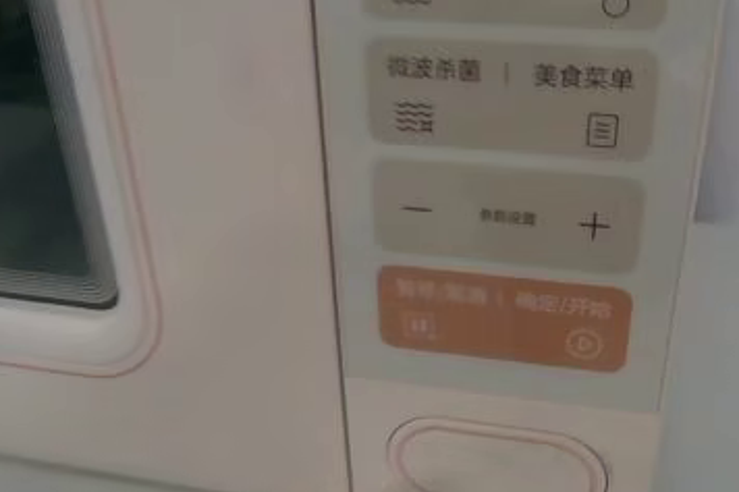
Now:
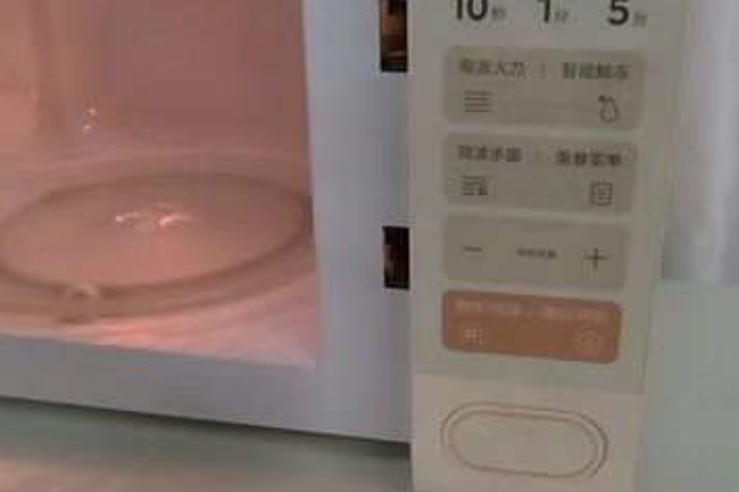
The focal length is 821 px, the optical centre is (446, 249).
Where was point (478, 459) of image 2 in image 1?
[437, 485]
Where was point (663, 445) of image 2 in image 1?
[692, 448]
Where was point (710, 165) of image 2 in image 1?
out of view
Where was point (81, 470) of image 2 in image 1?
out of view
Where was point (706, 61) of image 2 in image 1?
out of view
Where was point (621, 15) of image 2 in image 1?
out of view
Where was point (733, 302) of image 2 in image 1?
out of view
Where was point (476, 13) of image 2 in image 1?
out of view
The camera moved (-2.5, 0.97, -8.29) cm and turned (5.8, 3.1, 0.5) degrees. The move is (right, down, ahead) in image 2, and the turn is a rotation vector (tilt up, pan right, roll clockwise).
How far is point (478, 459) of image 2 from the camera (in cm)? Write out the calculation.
In image 1: (437, 485)
Lens distortion: small
Without the rotation = (437, 485) rotated by (-5.8, -3.1, -0.5) degrees = (394, 579)
Disparity in y = 579 - 459 = 120 px
Pixels from centre = 579 - 249 = 330 px
Depth = (focal length × move down - pixels from centre × move ahead) / disparity = (821 × 0.97 - 330 × (-8.29)) / 120 = (796.37 - (-2735.7)) / 120 = 3532.07 / 120 = 29.4 cm
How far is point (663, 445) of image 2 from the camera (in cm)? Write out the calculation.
In image 1: (692, 448)
Lens distortion: small
Without the rotation = (692, 448) rotated by (-5.8, -3.1, -0.5) degrees = (653, 533)
Disparity in y = 533 - 445 = 88 px
Pixels from centre = 533 - 249 = 284 px
Depth = (focal length × move down - pixels from centre × move ahead) / disparity = (821 × 0.97 - 284 × (-8.29)) / 88 = (796.37 - (-2354.36)) / 88 = 3150.73 / 88 = 35.8 cm
